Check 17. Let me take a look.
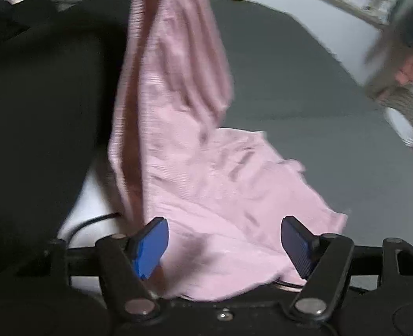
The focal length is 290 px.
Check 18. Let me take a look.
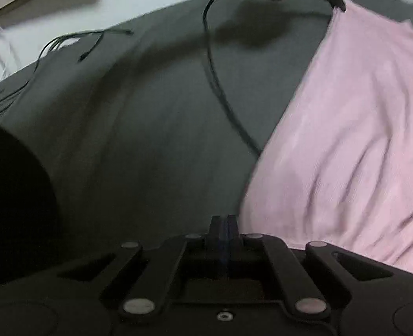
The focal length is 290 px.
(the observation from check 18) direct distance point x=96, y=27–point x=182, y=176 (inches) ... 20
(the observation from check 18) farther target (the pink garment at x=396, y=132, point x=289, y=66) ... point x=289, y=66
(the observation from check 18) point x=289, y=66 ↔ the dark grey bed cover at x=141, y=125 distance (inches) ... 7
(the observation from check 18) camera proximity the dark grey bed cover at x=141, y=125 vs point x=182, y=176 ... point x=182, y=176
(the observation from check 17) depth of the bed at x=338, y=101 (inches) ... 27
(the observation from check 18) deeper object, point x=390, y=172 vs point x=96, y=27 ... point x=96, y=27
